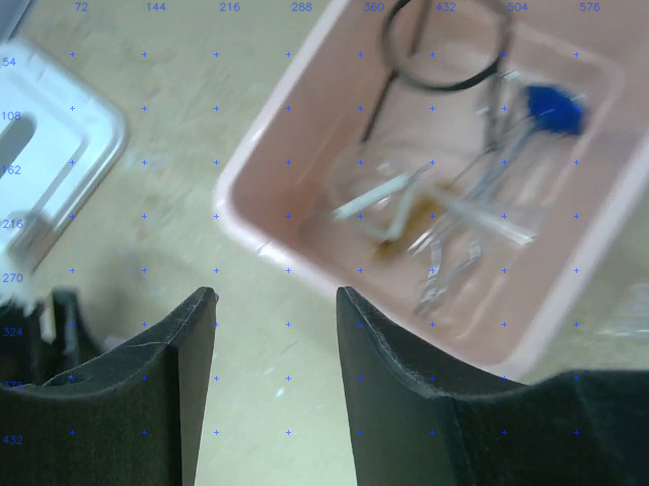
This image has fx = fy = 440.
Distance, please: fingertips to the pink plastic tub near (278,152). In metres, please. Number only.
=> 0.186
